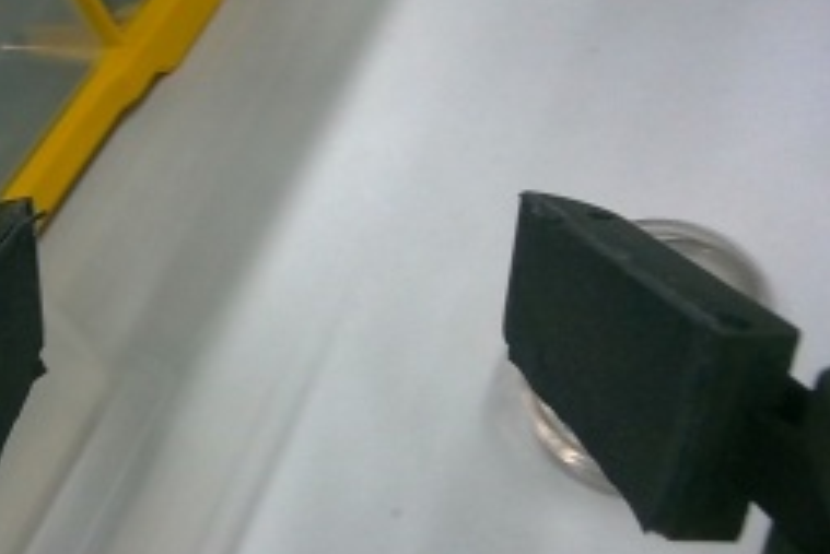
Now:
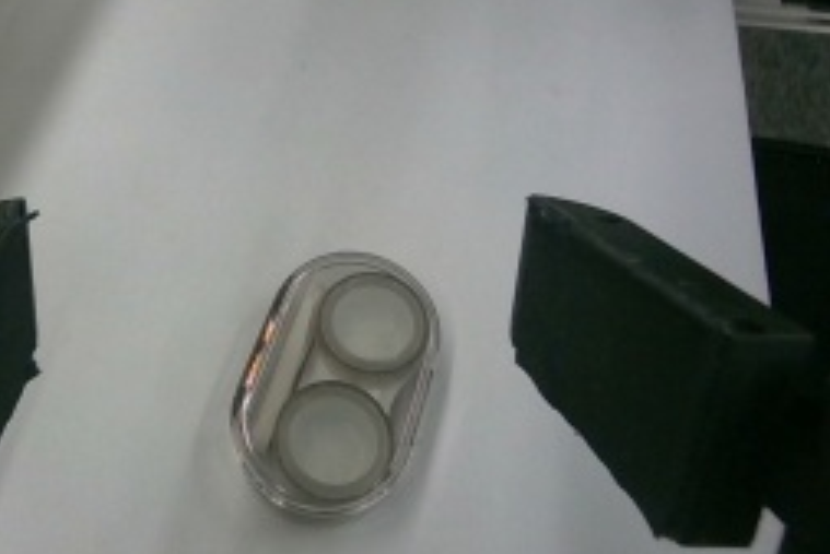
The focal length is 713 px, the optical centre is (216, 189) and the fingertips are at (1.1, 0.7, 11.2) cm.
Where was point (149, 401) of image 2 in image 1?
[435, 364]
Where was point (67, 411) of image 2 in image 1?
[355, 371]
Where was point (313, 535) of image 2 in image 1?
[596, 493]
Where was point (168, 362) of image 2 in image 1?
[455, 329]
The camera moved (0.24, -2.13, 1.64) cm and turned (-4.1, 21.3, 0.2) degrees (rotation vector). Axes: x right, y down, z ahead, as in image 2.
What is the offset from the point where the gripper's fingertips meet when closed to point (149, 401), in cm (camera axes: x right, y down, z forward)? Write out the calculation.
Same point in image 1: (435, 364)
Lens distortion: small
With the camera's turn undone = (435, 364) rotated by (4.1, -21.3, -0.2) degrees = (163, 304)
Disparity in y = 304 − 401 = -97 px
Pixels from centre = 304 − 189 = 115 px
Depth = (focal length × move down − pixels from centre × move ahead) ÷ disparity = (713 × (-2.13) − 115 × 1.64) ÷ (-97) = (-1518.69 − 188.6) ÷ (-97) = -1707.29 ÷ (-97) = 17.6 cm
Right of the camera = (x − centre x) × depth ÷ focal length = (149 − 216) × 17.6 ÷ 713 = -1.7 cm
Down from the camera = (y − centre y) × depth ÷ focal length = (401 − 189) × 17.6 ÷ 713 = 5.2 cm
Offset = (right, down, depth) − fingertips = (-1.7, 5.2, 17.6) − (1.1, 0.7, 11.2) = (-2.8, 4.5, 6.4) cm
Between the fingers? no
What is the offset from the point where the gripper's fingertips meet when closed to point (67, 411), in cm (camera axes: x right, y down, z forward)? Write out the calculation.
Same point in image 1: (355, 371)
Lens distortion: small
With the camera's turn undone = (355, 371) rotated by (4.1, -21.3, -0.2) degrees = (87, 317)
Disparity in y = 317 − 411 = -94 px
Pixels from centre = 317 − 189 = 128 px
Depth = (focal length × move down − pixels from centre × move ahead) ÷ disparity = (713 × (-2.13) − 128 × 1.64) ÷ (-94) = (-1518.69 − 209.92) ÷ (-94) = -1728.61 ÷ (-94) = 18.4 cm
Right of the camera = (x − centre x) × depth ÷ focal length = (67 − 216) × 18.4 ÷ 713 = -3.8 cm
Down from the camera = (y − centre y) × depth ÷ focal length = (411 − 189) × 18.4 ÷ 713 = 5.7 cm
Offset = (right, down, depth) − fingertips = (-3.8, 5.7, 18.4) − (1.1, 0.7, 11.2) = (-4.9, 5.0, 7.2) cm
Between the fingers? no
